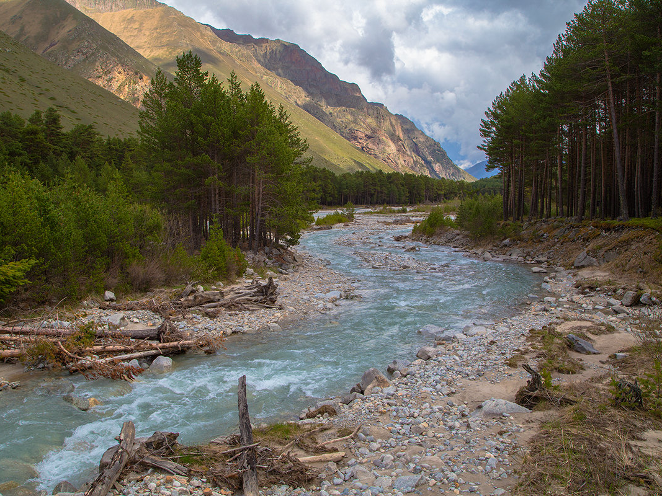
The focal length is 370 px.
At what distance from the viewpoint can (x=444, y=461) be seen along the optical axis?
509 centimetres

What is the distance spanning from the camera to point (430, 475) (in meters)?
4.77

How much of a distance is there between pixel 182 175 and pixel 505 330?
65.2ft

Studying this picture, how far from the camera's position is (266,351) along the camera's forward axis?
1064cm

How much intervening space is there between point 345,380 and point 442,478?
434 centimetres

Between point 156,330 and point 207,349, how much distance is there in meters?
1.51

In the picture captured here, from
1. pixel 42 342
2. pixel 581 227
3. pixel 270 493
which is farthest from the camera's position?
pixel 581 227

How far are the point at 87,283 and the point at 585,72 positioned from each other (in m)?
28.9

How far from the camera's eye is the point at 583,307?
14.4m

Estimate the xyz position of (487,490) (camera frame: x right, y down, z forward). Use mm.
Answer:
(1806, 2809, 4360)

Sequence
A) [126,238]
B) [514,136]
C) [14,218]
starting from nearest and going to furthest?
[14,218] < [126,238] < [514,136]

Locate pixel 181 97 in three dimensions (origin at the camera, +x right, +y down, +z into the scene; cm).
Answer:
(-1001, -1005, 2425)

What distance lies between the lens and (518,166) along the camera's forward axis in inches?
1562

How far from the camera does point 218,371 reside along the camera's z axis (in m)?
9.12

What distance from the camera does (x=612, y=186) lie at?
26.9 metres

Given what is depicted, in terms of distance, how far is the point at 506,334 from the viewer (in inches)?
458

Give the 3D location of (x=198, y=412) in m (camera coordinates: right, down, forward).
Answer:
(-2.61, 3.23, 7.13)

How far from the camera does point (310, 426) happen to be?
648cm

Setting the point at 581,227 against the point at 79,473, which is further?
the point at 581,227

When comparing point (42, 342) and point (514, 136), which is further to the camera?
point (514, 136)

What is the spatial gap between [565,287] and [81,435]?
19.8m

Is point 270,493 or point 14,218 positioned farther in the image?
point 14,218

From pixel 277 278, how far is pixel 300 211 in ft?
20.6
